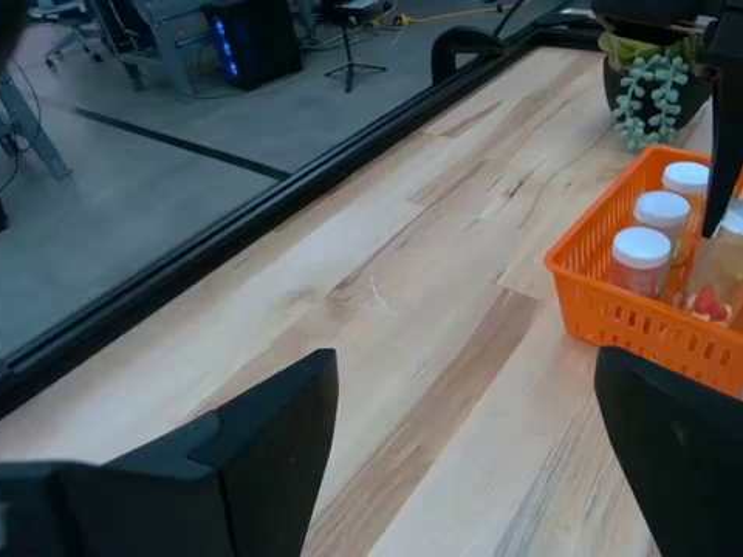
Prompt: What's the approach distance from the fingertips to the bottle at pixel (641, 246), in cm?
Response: 13.9 cm

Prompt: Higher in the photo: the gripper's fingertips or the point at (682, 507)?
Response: The gripper's fingertips

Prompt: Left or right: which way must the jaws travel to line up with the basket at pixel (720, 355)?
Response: Right

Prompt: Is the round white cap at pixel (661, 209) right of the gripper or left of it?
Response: Right

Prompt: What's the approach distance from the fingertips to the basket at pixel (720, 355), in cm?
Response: 9.9 cm

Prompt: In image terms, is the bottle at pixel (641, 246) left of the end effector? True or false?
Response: False

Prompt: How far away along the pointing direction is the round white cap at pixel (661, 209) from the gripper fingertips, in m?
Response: 0.168 m

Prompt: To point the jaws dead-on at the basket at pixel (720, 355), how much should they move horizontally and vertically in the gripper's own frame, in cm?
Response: Right: 11.9 cm and down: 4.9 cm

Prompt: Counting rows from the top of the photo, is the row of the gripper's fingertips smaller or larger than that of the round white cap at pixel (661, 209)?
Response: Larger

